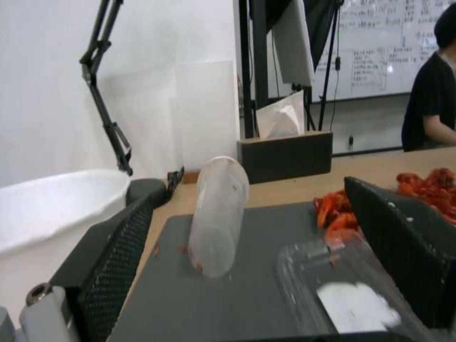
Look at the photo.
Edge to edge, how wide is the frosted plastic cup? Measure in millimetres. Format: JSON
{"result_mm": 69}
